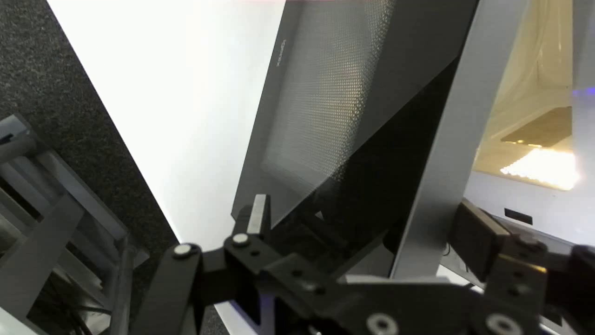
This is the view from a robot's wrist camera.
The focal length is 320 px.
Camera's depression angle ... 63 degrees
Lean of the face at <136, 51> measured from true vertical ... 90 degrees
